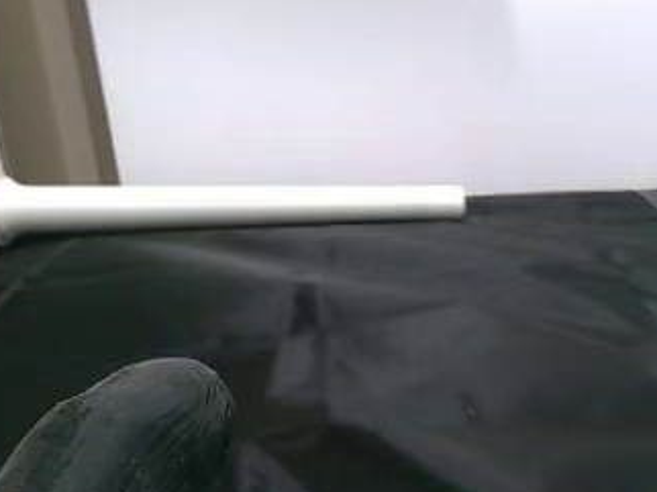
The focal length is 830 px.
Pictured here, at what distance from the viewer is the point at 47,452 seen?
0.241 ft

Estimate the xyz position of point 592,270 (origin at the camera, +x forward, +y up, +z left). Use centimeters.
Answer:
(49.2, -1.4, -16.0)

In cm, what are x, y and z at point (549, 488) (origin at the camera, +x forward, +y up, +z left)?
(24.9, -7.5, -6.9)

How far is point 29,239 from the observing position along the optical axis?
603 millimetres

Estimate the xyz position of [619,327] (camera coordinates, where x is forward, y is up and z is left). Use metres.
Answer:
(0.392, -0.039, -0.141)

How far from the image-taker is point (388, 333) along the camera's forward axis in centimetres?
38.7

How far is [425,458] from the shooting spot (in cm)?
27.0

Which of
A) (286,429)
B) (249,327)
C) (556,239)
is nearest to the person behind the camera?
(286,429)

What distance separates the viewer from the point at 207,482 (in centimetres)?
9.4

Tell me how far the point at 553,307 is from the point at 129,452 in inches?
14.71

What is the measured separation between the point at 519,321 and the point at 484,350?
4.5cm

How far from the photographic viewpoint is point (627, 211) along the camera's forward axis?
635mm

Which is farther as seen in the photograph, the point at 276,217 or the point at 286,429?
the point at 276,217

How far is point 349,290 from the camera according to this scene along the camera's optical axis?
1.483 ft

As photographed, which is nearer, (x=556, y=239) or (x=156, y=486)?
(x=156, y=486)

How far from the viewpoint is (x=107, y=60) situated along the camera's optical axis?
0.72 m

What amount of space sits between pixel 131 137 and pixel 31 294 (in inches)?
11.75

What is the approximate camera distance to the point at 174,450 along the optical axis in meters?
0.08

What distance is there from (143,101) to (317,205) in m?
0.19

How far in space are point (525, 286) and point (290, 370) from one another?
6.84 inches

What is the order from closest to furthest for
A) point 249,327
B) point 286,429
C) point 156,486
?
point 156,486, point 286,429, point 249,327

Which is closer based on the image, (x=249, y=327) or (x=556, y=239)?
(x=249, y=327)

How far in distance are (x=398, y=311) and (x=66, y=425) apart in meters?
0.34
